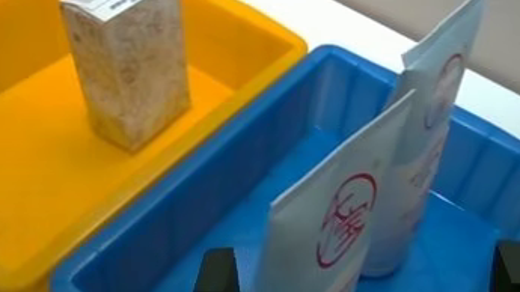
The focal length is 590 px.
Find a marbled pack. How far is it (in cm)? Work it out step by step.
Pixel: (128, 47)
Edge pixels: (78, 68), (185, 44)
Apparent span = sqrt((185 - 78)**2 + (68 - 44)**2) = 110 px
Real span ~ 6.7 cm
Distance = focal length * real span / apparent span = 590 * 6.7 / 110 = 35.9 cm
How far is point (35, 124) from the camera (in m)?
0.393
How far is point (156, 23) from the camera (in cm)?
34.7
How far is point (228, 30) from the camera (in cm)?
41.6
